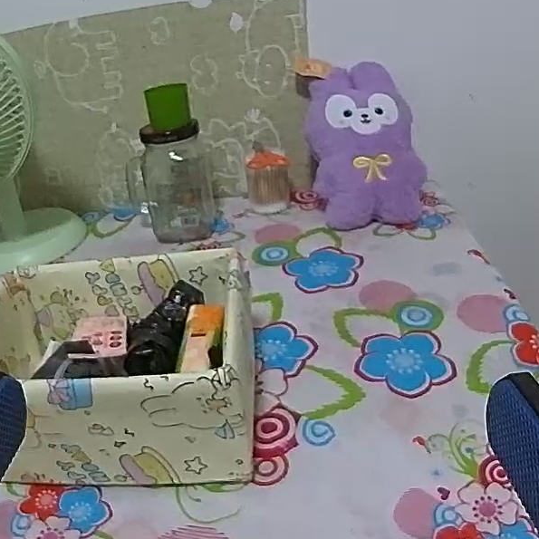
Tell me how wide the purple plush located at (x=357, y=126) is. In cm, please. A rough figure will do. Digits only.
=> 12
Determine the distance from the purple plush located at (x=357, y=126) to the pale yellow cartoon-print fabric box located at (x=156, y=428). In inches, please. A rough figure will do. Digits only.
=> 18
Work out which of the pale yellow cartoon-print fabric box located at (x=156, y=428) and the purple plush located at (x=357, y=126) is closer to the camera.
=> pale yellow cartoon-print fabric box
